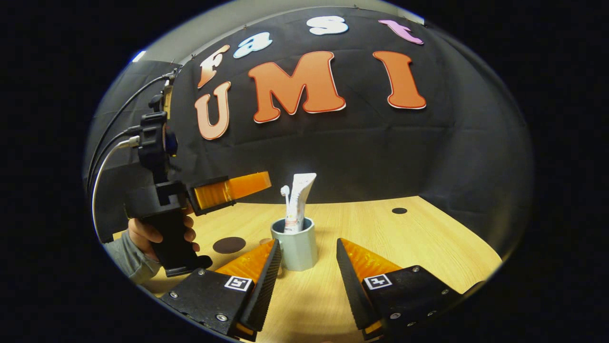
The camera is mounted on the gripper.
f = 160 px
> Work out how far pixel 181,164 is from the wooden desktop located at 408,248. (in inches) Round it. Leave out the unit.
42
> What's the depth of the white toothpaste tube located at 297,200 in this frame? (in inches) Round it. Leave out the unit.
11
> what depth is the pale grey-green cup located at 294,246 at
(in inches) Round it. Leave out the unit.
9
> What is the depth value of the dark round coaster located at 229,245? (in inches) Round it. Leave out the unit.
13
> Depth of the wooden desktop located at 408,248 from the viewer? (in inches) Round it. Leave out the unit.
9
